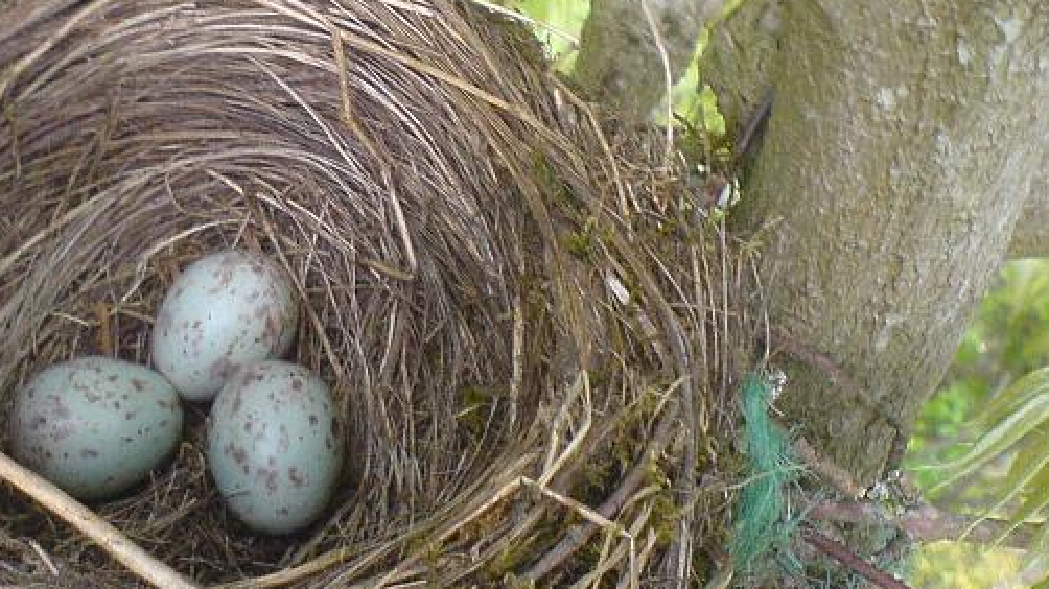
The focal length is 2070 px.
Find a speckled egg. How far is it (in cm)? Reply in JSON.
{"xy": [95, 425], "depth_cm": 40.5}
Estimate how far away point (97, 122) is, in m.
0.429
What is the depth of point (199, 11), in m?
0.415
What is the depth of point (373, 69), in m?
0.409
